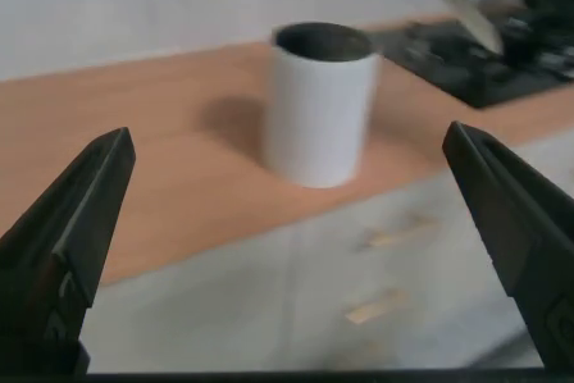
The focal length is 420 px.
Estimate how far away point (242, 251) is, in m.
0.558
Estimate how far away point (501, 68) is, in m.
0.978
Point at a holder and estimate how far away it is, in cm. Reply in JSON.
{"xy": [320, 109], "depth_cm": 53.4}
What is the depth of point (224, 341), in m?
0.716
